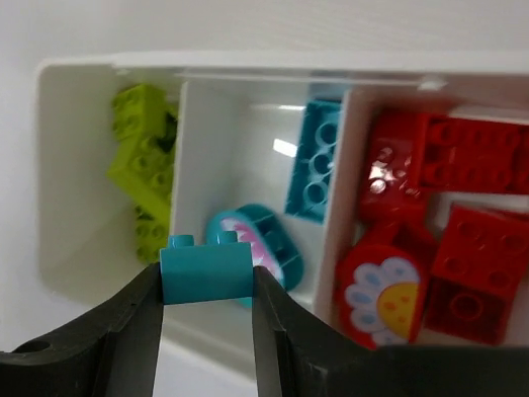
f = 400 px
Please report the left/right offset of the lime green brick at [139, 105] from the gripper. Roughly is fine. Left: 5 centimeters
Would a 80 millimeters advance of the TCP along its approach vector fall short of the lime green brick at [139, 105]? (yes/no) Yes
